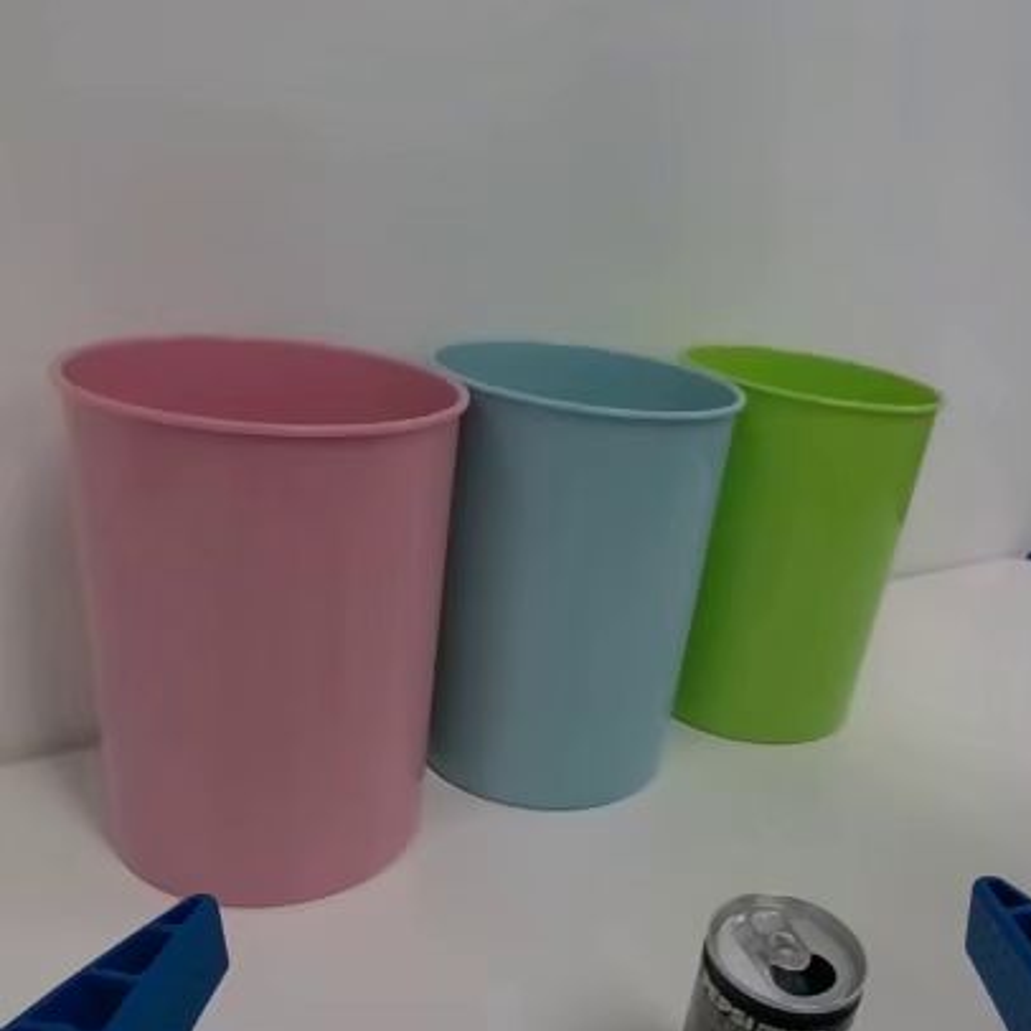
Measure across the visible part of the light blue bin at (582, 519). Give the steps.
Actual span ≈ 26.5 cm
Edges: (582, 806), (591, 349)
Span in pixels = sqrt((591 - 582)^2 + (806 - 349)^2) = 457 px
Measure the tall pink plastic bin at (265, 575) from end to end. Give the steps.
Actual span ≈ 26.6 cm
Edges: (261, 341), (261, 902)
Span in pixels = 902 - 341 = 561 px
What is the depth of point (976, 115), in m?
0.73
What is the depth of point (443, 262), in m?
0.55
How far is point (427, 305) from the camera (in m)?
0.55
